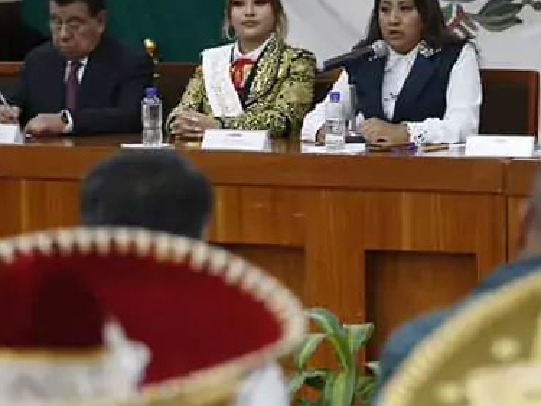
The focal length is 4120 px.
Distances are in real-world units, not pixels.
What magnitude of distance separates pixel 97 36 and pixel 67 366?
859 centimetres

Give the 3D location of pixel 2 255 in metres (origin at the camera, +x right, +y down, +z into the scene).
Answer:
(-0.11, 0.02, 1.70)

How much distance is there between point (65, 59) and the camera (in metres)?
10.2

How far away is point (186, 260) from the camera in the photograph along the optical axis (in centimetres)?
179

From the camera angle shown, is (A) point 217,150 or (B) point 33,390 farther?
(A) point 217,150

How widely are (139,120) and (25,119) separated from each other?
28 cm

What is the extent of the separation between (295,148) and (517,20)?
3365mm

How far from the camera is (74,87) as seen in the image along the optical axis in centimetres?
1014

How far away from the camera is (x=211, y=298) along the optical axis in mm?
1783

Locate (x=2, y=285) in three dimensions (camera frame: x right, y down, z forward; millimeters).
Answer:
(-109, 33, 1680)

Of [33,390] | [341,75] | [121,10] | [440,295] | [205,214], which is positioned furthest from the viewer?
[121,10]

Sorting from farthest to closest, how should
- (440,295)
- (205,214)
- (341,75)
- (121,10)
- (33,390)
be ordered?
(121,10), (341,75), (440,295), (205,214), (33,390)

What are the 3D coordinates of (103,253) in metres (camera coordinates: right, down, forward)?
(-0.07, 0.02, 1.82)

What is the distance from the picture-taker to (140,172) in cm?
376

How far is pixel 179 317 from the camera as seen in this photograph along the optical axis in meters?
1.79

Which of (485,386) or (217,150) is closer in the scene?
(485,386)

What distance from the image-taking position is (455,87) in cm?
935

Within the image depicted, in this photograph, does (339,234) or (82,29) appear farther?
(82,29)

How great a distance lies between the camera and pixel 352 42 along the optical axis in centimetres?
1225

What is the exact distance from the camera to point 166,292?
5.92ft

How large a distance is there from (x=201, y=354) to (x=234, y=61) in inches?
321

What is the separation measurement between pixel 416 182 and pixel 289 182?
327 millimetres

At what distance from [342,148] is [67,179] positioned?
590 mm
